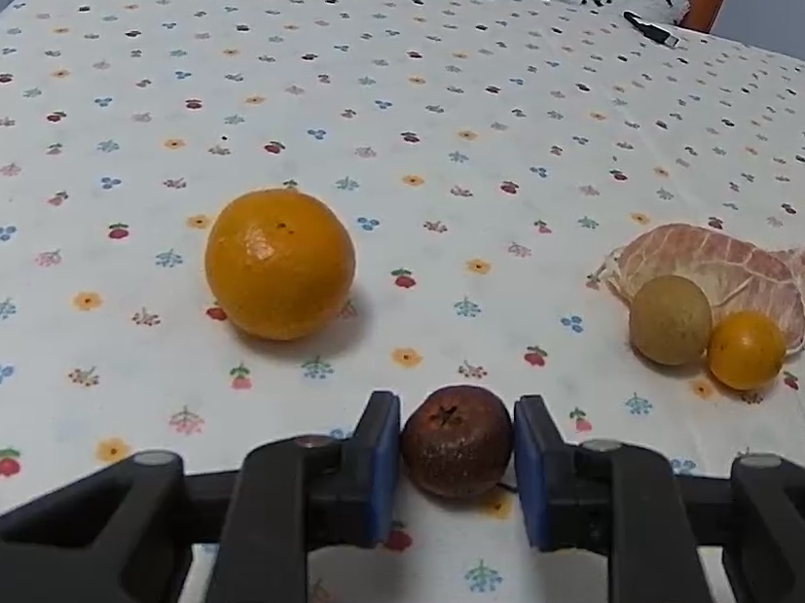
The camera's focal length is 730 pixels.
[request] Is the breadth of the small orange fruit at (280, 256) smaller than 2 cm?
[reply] Nope
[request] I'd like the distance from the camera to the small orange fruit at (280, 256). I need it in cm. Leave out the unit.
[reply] 16.8
